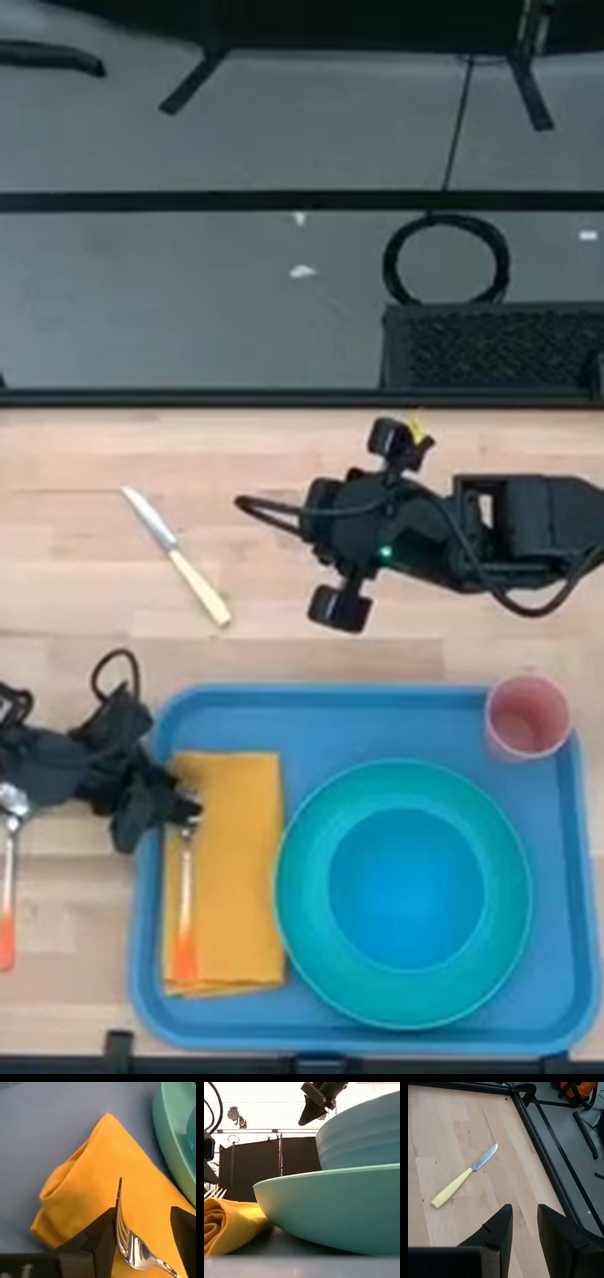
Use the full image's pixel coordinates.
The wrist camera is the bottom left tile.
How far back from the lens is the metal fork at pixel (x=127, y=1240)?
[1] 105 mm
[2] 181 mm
[1] 105 mm
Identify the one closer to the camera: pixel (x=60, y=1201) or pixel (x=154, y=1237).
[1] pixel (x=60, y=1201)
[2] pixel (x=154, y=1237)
[1] pixel (x=60, y=1201)
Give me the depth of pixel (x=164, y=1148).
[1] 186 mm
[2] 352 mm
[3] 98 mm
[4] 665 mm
[1] 186 mm
